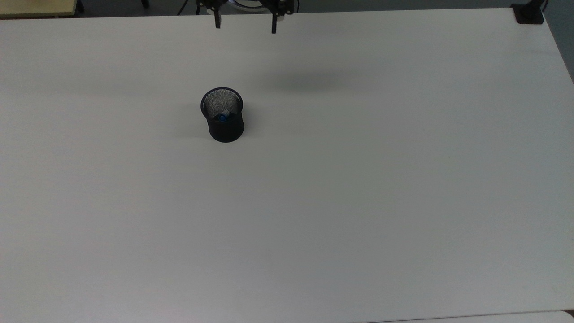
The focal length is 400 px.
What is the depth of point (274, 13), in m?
0.628
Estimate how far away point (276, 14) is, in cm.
62.9
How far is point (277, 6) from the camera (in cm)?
62.8
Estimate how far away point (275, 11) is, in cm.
62.4
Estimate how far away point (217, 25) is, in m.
0.654
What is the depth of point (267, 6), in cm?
61.0
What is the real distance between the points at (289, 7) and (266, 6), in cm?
3.6
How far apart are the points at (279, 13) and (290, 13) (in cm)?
1.8
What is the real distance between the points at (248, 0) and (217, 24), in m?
0.071
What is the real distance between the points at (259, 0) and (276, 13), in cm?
3.8
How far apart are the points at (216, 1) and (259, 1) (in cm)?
6.7
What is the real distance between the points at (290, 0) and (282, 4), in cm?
2.5
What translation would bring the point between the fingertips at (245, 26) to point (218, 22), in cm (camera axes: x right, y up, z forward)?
-4.3, 0.3, -1.0
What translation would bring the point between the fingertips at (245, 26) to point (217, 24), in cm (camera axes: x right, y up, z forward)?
-4.3, -0.1, -1.7
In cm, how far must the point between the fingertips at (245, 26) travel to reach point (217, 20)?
4.7
